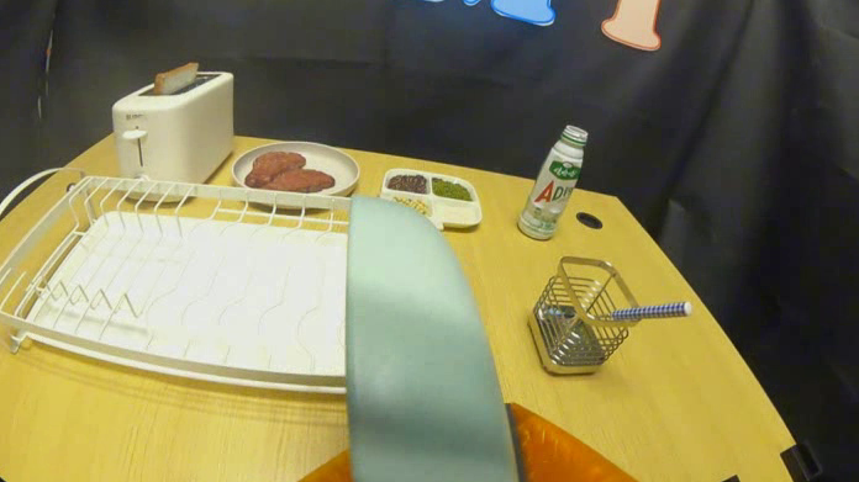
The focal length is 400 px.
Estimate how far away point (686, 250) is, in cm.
102.0
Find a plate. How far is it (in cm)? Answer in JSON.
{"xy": [323, 158], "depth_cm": 66.7}
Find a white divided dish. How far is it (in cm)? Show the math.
Pixel: (456, 213)
Endpoints: (381, 191), (480, 208)
Apparent size = √((480 − 381)² + (208 − 191)²) = 100 px
Actual size ≈ 16.8 cm
Depth = focal length × actual size ÷ apparent size = 400 × 16.8 ÷ 100 = 67.2 cm
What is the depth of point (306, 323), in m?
0.378
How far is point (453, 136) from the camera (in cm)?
91.1
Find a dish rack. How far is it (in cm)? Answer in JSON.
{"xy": [175, 277], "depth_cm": 36.5}
